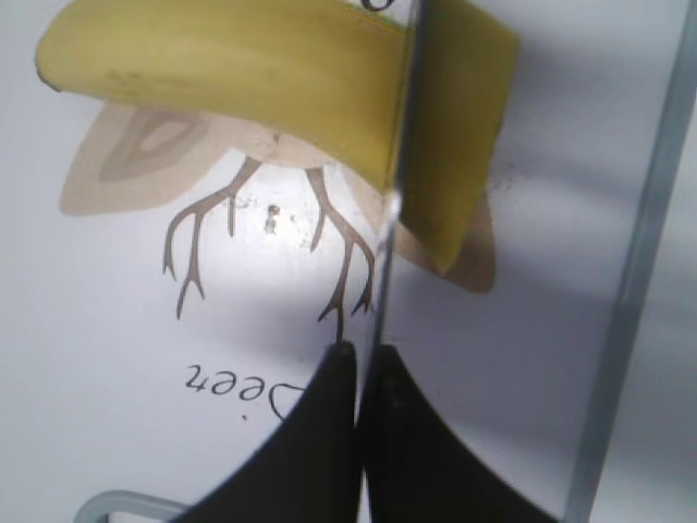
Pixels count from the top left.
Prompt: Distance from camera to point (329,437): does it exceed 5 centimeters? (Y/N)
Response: Y.

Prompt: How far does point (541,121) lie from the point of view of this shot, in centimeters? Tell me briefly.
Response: 15.1 centimeters or so.

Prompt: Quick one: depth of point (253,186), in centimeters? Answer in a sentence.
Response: The depth is 15.7 centimeters.

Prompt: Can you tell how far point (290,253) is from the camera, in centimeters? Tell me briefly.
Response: 16.0 centimeters.

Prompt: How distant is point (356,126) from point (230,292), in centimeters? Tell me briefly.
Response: Roughly 7.1 centimeters.

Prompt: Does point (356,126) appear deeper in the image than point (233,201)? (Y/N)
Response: N.

